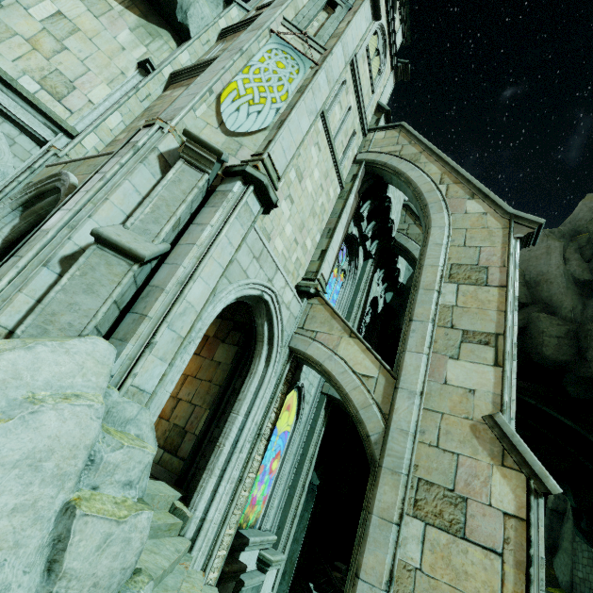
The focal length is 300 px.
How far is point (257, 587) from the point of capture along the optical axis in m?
8.36

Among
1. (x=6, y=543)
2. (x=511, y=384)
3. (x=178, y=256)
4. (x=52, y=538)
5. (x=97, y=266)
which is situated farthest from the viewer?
(x=511, y=384)

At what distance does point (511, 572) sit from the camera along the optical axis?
4.72 metres

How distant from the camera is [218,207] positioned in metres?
5.71

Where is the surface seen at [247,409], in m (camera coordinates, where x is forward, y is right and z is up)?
(7.52, -1.23, -2.83)

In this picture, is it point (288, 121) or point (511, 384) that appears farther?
point (288, 121)

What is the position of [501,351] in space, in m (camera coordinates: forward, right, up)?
(6.58, 4.45, -1.19)

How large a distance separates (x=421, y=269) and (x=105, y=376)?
25.2 ft

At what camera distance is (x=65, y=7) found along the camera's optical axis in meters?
8.86

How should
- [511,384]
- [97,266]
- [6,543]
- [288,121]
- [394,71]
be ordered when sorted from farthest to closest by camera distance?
[394,71]
[288,121]
[511,384]
[97,266]
[6,543]

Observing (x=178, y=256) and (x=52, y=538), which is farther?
(x=178, y=256)

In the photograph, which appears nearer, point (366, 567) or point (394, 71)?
point (366, 567)

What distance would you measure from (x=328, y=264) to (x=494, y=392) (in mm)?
5874

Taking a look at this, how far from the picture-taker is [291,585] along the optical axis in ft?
31.8

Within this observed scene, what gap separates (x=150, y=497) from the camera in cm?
595

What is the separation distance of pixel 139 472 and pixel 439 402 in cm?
568

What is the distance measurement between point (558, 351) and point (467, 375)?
12141 mm

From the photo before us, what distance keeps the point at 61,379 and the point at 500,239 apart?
9.73 m

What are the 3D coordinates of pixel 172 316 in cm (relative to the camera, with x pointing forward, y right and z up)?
(474, -195, -31)

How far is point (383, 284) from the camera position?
17.9m

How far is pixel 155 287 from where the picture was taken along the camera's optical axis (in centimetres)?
495

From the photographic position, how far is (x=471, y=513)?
5266 mm

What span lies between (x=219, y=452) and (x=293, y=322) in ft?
12.4
